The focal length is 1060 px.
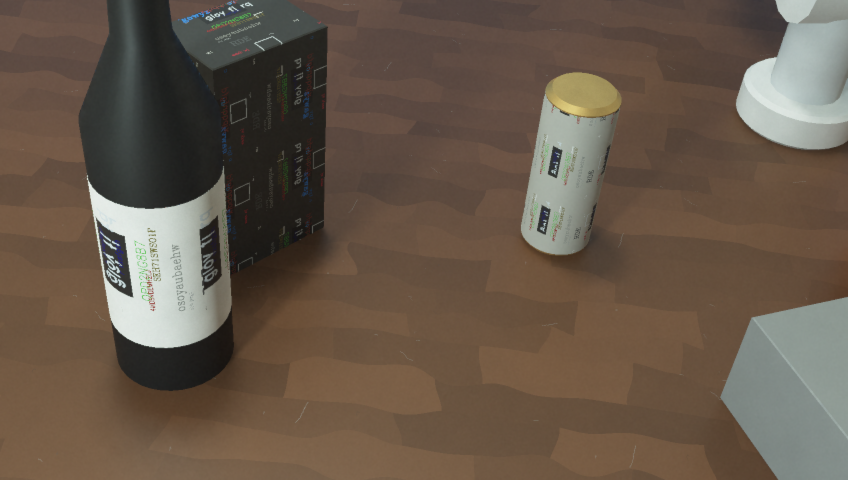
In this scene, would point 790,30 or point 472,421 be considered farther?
point 790,30

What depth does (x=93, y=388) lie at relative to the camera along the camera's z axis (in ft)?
2.208

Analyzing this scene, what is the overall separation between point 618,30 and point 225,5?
1.635 feet

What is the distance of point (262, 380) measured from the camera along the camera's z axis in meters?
0.689

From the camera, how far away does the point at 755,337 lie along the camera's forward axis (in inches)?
25.90

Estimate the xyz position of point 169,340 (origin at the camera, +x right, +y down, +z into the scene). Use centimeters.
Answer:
(-15.5, 6.1, 64.7)

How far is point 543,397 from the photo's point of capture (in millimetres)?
696

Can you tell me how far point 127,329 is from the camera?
25.50 inches

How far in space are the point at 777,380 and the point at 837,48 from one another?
0.375 metres

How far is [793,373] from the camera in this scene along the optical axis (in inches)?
24.69

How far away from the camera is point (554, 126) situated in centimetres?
73.2

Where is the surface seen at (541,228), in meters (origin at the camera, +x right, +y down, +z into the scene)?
(0.087, -0.009, 0.788)

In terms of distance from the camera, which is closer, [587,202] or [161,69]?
[161,69]

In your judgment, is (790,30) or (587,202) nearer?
(587,202)

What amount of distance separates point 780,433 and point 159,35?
16.96 inches

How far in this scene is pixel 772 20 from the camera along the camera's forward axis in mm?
1116

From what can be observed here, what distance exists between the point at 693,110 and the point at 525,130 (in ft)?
0.545

